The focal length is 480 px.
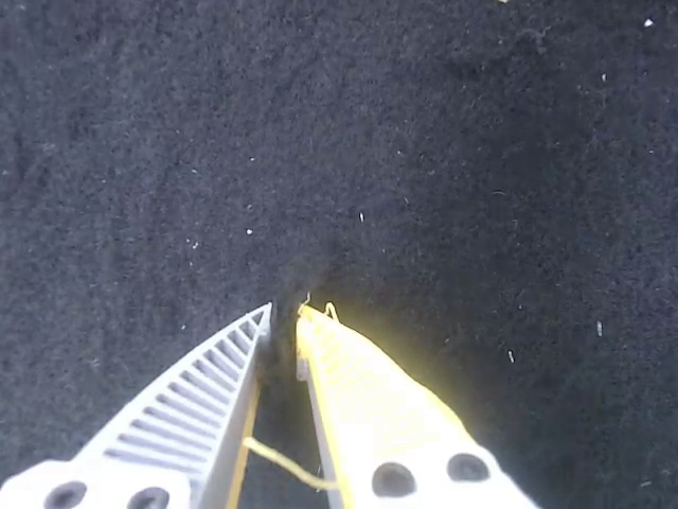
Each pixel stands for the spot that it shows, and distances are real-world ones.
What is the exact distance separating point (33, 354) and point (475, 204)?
131mm

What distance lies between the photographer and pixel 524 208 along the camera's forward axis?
0.469 feet

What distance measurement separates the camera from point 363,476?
0.242ft

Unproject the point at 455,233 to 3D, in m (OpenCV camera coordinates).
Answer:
(0.037, -0.004, 0.141)

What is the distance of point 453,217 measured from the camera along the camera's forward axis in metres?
0.141

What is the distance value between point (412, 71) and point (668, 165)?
84mm

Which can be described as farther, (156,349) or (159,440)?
(156,349)

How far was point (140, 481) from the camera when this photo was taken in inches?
2.73

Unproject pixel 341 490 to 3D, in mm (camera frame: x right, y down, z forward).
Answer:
(2, 38, 76)

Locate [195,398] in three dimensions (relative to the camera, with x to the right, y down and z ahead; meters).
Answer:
(-0.026, 0.029, 0.094)

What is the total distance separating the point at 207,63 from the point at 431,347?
104 mm

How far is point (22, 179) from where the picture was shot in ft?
0.440

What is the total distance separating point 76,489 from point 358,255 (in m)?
0.089

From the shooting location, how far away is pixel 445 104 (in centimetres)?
14.4

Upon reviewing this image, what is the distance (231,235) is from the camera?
0.137m

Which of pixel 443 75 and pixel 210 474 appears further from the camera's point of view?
pixel 443 75

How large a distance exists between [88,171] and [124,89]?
25 mm

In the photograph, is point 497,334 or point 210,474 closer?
point 210,474

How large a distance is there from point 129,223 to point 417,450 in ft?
0.323

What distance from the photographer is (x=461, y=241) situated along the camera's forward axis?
0.463 ft

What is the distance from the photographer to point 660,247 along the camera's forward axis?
0.475 feet
